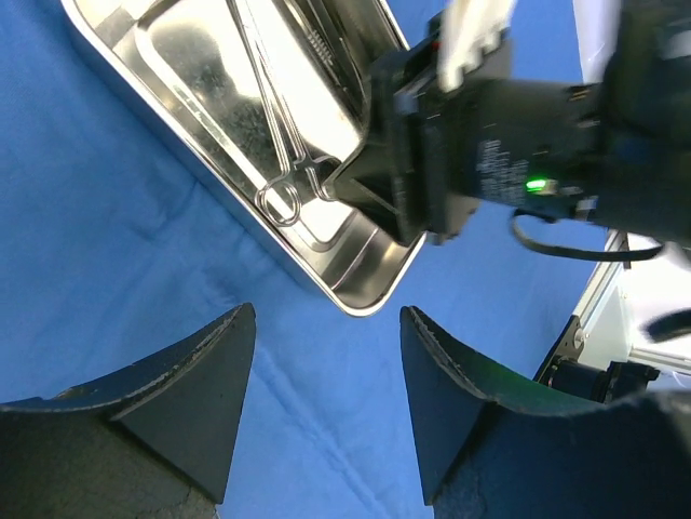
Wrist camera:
- distance from camera to the surface at (233, 323): 121 millimetres
- real distance the surface at (132, 256) to the surface at (41, 71): 92 millimetres
- camera-to-surface at (409, 476) distance: 395 millimetres
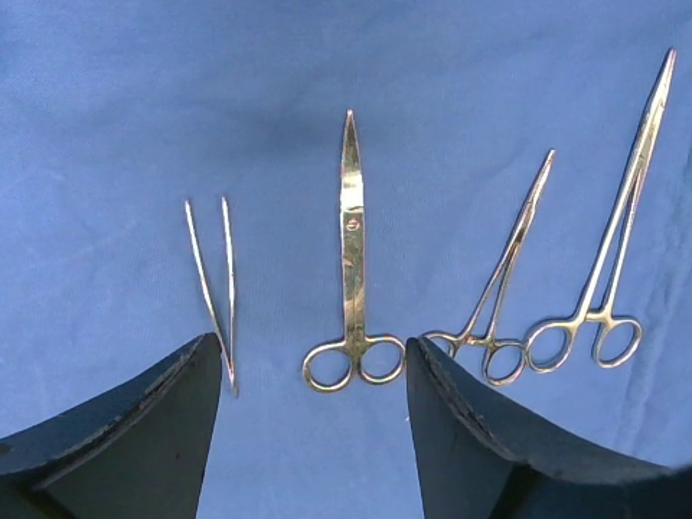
- distance from camera to the surface at (365, 276): 261 millimetres
- real distance the surface at (586, 105) to the surface at (578, 35): 30 millimetres
- camera-to-surface at (586, 105) distance: 245 millimetres
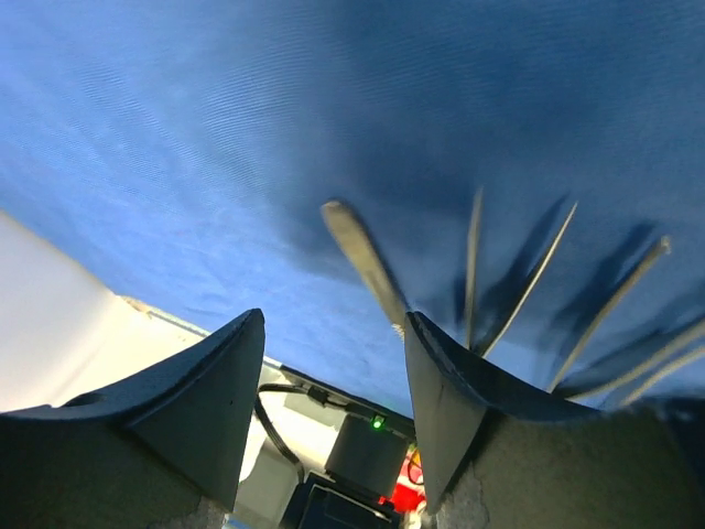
- distance from camera to the surface at (559, 349): 134 millimetres
- real distance the surface at (45, 386) to the surface at (559, 349): 458 millimetres
- camera-to-surface at (598, 127) distance: 65 millimetres
